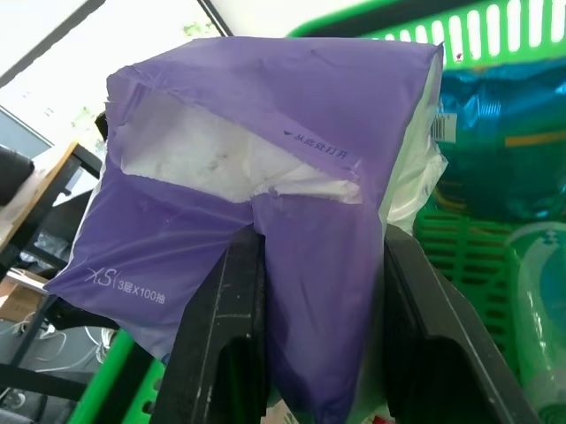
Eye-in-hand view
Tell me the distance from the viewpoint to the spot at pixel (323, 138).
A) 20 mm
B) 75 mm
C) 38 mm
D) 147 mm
B) 75 mm

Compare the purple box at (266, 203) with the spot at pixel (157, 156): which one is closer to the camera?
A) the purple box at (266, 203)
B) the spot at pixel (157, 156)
A) the purple box at (266, 203)

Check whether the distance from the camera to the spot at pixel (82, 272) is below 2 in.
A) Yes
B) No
B) No

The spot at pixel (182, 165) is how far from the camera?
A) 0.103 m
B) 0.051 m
A) 0.103 m

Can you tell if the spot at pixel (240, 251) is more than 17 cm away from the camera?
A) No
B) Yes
A) No

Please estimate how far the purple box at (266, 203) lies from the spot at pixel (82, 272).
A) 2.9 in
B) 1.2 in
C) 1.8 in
A) 2.9 in

